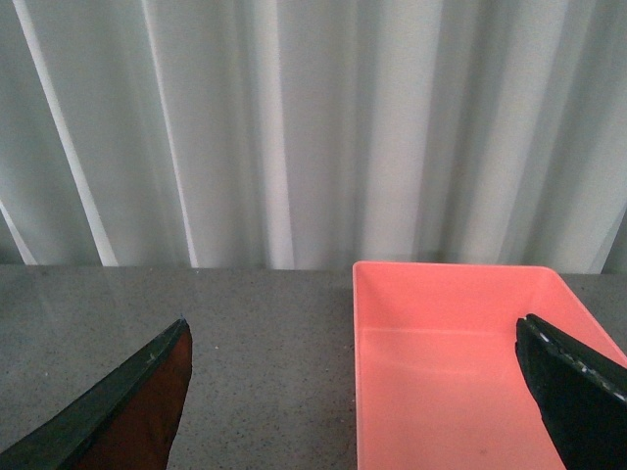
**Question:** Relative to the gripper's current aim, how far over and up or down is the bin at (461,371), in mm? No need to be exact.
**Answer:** 166 mm right, then 295 mm down.

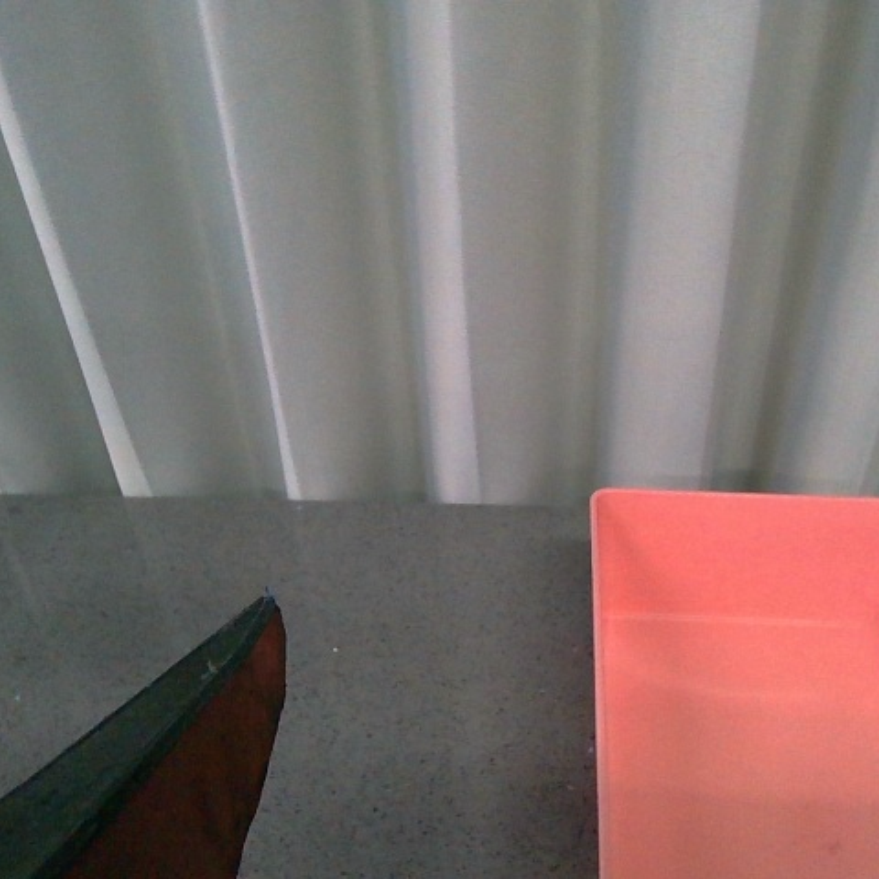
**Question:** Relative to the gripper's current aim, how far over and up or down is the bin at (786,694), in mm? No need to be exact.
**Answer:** 163 mm right, then 294 mm down.

